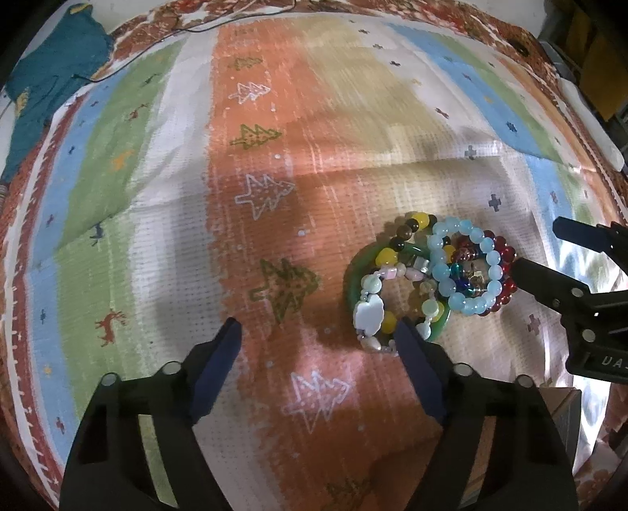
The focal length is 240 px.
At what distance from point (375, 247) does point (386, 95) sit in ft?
0.567

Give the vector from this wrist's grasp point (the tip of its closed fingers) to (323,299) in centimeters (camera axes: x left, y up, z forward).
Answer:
(-0.3, 1.1, 1.1)

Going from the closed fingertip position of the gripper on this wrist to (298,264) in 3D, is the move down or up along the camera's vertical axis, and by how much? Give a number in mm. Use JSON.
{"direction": "up", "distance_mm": 32}

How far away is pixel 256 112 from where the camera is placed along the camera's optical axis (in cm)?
18.4

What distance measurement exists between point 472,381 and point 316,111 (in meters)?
0.221

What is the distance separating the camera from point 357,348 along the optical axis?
13.5 cm

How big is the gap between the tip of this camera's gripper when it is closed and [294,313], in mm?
16

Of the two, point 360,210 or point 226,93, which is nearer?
point 360,210

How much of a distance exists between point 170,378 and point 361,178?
164 mm

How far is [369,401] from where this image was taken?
0.414 ft

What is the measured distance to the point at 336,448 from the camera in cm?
11.2

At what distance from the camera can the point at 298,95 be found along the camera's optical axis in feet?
0.634

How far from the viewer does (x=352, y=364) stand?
0.132 metres

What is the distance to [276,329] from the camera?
0.133m

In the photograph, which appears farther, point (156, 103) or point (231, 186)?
point (156, 103)

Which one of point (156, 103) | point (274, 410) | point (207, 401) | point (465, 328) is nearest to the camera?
point (207, 401)

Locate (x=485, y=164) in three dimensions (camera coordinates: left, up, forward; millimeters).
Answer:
(-162, 91, 179)

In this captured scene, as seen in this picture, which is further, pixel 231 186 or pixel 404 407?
pixel 231 186

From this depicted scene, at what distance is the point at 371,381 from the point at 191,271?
0.425 feet

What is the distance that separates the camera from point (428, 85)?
0.707ft

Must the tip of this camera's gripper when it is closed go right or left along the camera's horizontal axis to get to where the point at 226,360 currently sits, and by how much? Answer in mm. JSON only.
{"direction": "left", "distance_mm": 39}

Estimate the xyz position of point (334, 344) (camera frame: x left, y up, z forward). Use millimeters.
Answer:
(-9, -50, 134)

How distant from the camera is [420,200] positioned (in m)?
0.165

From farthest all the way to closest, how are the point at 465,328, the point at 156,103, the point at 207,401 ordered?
the point at 156,103 > the point at 465,328 > the point at 207,401

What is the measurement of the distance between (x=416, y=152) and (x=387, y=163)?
3.3 cm

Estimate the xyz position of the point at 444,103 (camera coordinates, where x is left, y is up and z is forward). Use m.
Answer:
(-0.143, 0.177, 0.206)
